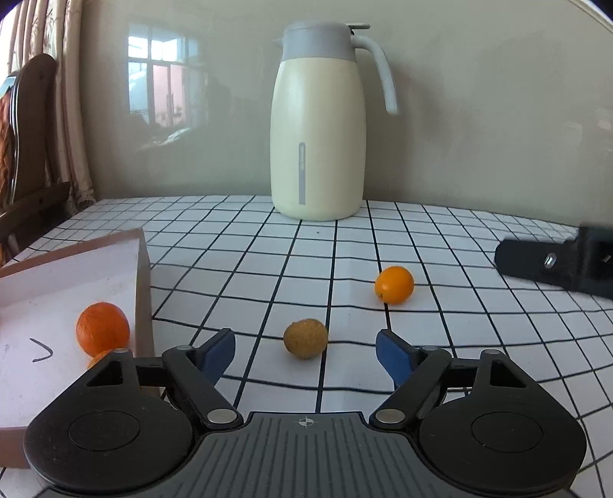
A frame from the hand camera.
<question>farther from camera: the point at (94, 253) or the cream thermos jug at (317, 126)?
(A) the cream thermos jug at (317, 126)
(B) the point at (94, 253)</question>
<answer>(A) the cream thermos jug at (317, 126)</answer>
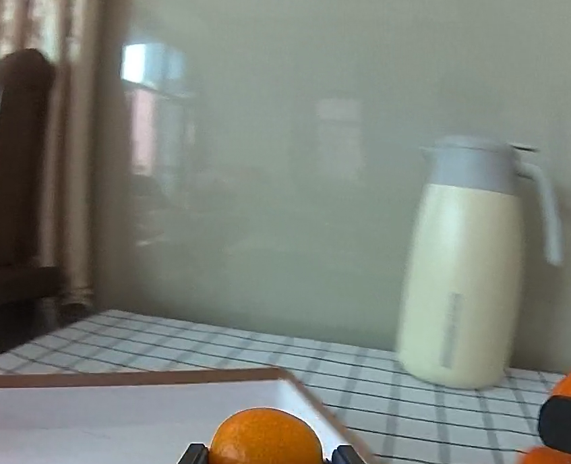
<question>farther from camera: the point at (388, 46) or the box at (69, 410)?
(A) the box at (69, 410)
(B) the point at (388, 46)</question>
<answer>(B) the point at (388, 46)</answer>
